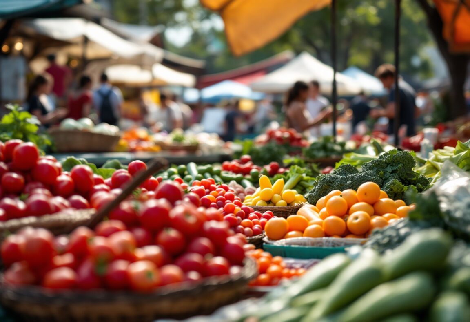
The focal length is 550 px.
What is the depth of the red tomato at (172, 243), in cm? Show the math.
Edges: (160, 231), (183, 250)
Physical span ≈ 12.9 cm
Span in pixels = sqrt((183 - 160)^2 + (250 - 231)^2) = 30 px
Depth = focal length * physical span / span in pixels = 550 * 12.9 / 30 = 236.5 cm
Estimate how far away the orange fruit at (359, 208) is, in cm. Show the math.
Edges: (349, 209), (374, 210)
Physical span ≈ 16.1 cm
Span in pixels = sqrt((374 - 349)^2 + (210 - 209)^2) = 25 px
Depth = focal length * physical span / span in pixels = 550 * 16.1 / 25 = 354.2 cm
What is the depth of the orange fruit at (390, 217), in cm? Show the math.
Edges: (381, 215), (398, 218)
Physical span ≈ 10.8 cm
Span in pixels = sqrt((398 - 381)^2 + (218 - 215)^2) = 17 px
Depth = focal length * physical span / span in pixels = 550 * 10.8 / 17 = 349.4 cm
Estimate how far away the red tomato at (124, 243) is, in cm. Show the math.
Edges: (122, 230), (122, 258)
Physical span ≈ 11.2 cm
Span in pixels = 258 - 230 = 28 px
Depth = focal length * physical span / span in pixels = 550 * 11.2 / 28 = 220.0 cm
